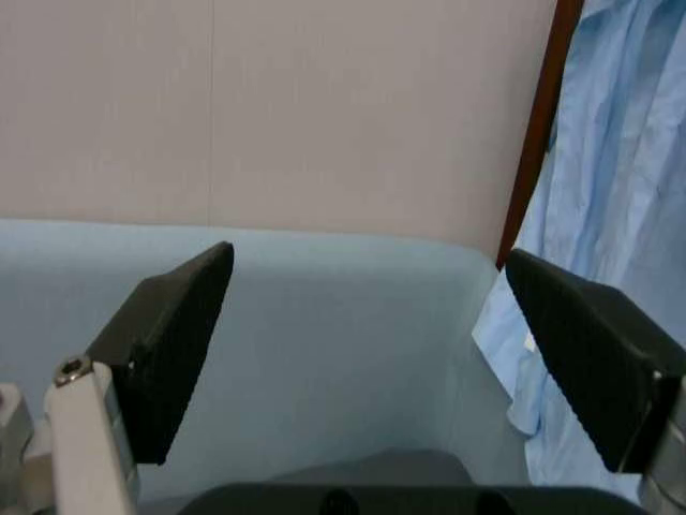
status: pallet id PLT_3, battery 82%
- Need the closer of the spot at pixel (476,251) and the spot at pixel (489,332) to the camera.
= spot at pixel (489,332)
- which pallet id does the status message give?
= PLT_3
- quick q: the sofa at pixel (322,343) under 2 m from the cam? Write 1 for yes and 0 for no.
= 1
- Need depth of the spot at pixel (281,406) from the camera. Measure in meters. Digits only.
= 0.743
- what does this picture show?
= a gripper with two black fingers is in front of a light blue padded-looking surface, with a light blue cloth that looks like a shirt hanging on the right.
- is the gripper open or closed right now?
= it's open.
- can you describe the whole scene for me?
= two black gripper fingers reach in from the left and right, with a pale blue surface like a sofa behind them. a plain beige wall fills the top of the view. on the right, a wrinkled light blue garment hangs beside a dark brown strip of trim.
- the depth at the point at pixel (541,129) (meters)? Digits only.
= 0.779
